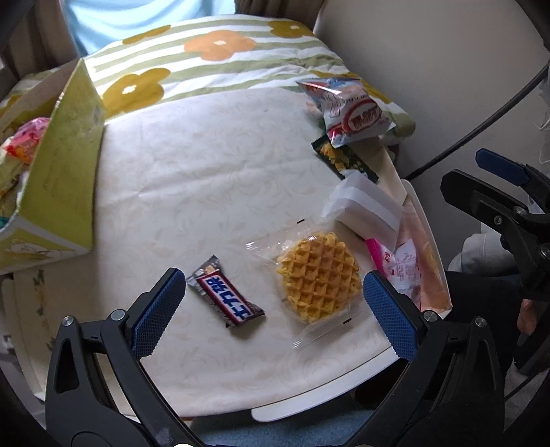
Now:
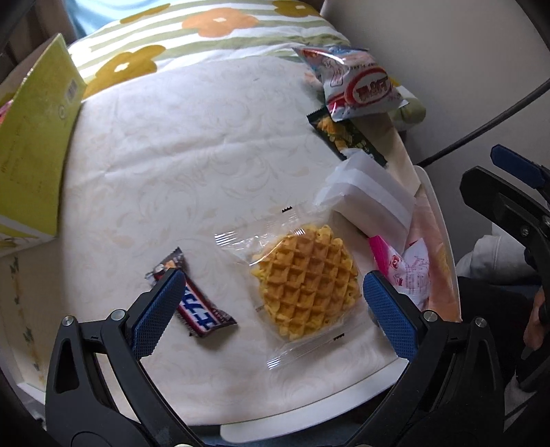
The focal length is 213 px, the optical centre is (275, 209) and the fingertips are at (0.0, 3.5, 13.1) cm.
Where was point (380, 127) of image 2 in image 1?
[372, 148]
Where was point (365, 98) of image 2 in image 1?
[358, 126]
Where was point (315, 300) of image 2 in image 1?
[326, 290]
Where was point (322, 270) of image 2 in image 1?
[331, 266]
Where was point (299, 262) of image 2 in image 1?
[313, 261]
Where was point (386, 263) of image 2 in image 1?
[381, 259]
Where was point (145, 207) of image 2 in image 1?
[182, 223]
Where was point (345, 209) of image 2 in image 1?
[346, 219]
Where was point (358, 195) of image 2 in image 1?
[356, 208]
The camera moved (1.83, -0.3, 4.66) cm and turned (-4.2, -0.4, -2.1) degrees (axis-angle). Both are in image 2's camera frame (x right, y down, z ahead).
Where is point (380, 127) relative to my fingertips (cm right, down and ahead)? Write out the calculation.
Same point in image 1: (372, 148)
Lens distortion: too large to triangulate
Estimated depth ≈ 22.2 cm
Right of the camera ≈ 12.9 cm
Down from the camera ≈ -10.0 cm
Offset = (right, down, depth) − fingertips = (12.9, -10.0, 22.2) − (0.0, 3.5, 13.1) = (12.9, -13.5, 9.1) cm
Between the fingers? no
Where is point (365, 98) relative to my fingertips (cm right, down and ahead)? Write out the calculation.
Same point in image 1: (358, 126)
Lens distortion: too large to triangulate
Estimated depth ≈ 19.1 cm
Right of the camera ≈ 9.8 cm
Down from the camera ≈ -12.0 cm
Offset = (right, down, depth) − fingertips = (9.8, -12.0, 19.1) − (0.0, 3.5, 13.1) = (9.8, -15.5, 6.0) cm
Between the fingers? no
